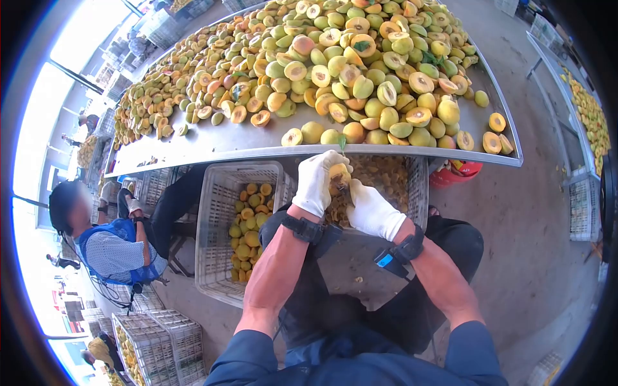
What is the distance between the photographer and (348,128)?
44.7 cm

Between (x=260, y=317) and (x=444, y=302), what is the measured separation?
0.317 m

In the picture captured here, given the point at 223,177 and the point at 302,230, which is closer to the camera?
the point at 302,230

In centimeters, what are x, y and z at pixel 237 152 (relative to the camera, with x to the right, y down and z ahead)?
(-21.7, -13.1, 51.3)

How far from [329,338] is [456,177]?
654mm

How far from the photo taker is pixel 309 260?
1.253 ft

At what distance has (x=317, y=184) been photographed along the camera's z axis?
331 mm

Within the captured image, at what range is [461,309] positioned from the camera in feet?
0.737

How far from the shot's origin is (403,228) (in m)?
0.302

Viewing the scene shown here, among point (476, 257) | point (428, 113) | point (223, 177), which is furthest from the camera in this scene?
point (223, 177)

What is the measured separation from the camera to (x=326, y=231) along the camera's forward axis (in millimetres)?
357

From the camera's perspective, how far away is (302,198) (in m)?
0.331

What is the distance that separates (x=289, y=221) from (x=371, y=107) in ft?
1.072

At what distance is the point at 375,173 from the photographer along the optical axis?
74.5 cm

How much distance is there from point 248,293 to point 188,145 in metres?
0.594

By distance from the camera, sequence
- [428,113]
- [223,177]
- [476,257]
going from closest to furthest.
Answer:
[476,257], [428,113], [223,177]

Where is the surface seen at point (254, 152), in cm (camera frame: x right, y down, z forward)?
(-15.8, -12.0, 48.5)

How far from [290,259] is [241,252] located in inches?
21.39

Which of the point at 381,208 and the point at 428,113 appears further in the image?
the point at 428,113

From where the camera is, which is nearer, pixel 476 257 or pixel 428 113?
pixel 476 257

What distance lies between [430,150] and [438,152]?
0.019 meters

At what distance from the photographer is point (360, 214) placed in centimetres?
33.7

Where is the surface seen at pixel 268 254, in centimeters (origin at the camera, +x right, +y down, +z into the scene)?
(-8.3, 9.8, 33.1)
